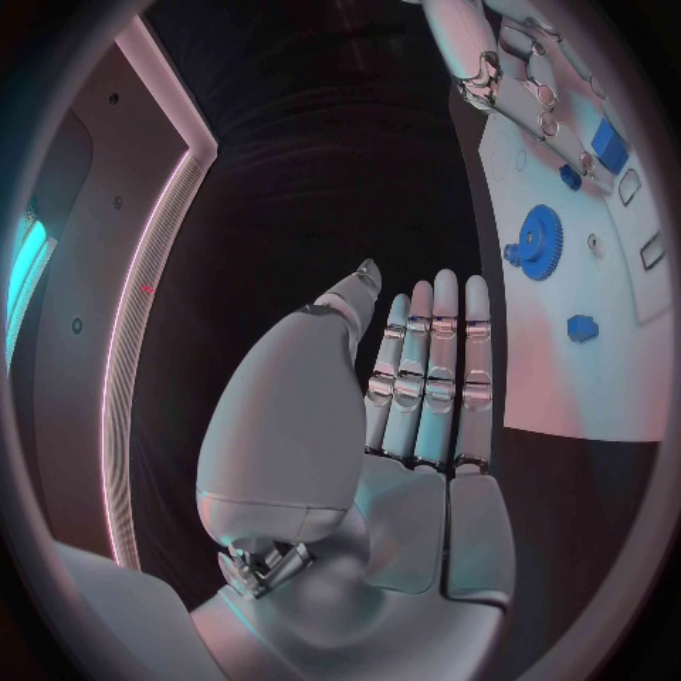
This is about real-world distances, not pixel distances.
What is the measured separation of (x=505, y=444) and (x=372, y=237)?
69.7cm

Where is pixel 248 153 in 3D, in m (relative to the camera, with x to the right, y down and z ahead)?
(-0.640, -0.998, 0.976)

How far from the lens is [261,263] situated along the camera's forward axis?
31.29 inches

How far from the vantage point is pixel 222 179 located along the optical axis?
3.237 feet

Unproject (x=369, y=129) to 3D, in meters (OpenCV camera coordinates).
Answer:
(0.134, -0.921, 0.819)

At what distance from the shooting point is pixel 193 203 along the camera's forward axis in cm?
100.7

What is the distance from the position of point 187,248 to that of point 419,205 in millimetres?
1307

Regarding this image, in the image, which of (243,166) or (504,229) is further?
(243,166)

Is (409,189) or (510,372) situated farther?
(409,189)

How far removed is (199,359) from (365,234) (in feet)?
2.916

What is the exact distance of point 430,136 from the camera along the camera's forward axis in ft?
2.478

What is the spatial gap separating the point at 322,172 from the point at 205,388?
1.003 m

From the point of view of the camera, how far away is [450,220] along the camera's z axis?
2.238ft

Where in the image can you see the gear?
(538,241)

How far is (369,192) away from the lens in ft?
2.490

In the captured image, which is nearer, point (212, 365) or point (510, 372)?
point (510, 372)

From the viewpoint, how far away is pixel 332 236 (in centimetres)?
75.2

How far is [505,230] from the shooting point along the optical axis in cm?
20.6
